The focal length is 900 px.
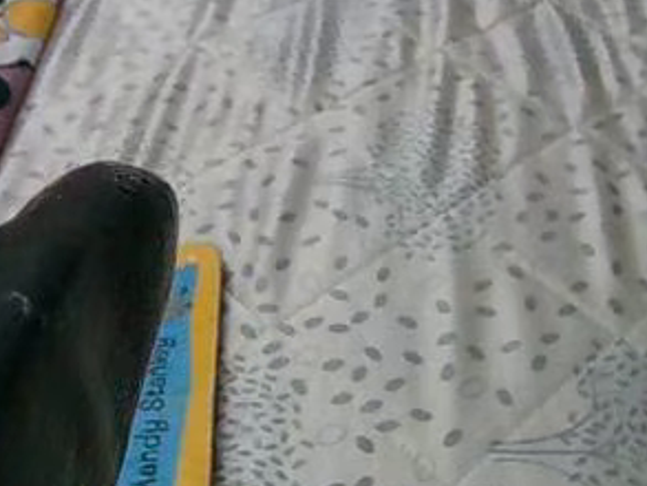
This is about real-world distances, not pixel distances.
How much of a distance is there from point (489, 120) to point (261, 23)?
153 mm

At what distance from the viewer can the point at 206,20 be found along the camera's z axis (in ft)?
1.722

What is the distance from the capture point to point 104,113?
465mm

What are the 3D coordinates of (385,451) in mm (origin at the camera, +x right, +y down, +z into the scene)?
(23, 75, 328)

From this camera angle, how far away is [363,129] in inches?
17.81

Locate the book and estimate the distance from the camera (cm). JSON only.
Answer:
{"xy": [146, 473], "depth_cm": 31.7}

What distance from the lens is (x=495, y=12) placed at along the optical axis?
20.86 inches

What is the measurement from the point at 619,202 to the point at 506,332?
100 millimetres

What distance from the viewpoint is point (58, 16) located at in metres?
0.529

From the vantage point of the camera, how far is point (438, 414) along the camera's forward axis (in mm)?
337

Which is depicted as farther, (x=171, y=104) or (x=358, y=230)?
(x=171, y=104)

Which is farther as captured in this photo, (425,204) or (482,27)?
(482,27)

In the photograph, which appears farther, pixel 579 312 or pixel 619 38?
pixel 619 38

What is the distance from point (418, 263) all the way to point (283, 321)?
0.210ft

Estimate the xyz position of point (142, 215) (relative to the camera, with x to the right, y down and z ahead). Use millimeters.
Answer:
(-19, -3, 94)

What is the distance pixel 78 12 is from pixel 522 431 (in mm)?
360

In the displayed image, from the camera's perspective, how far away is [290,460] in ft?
1.072

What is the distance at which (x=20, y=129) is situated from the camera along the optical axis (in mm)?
457
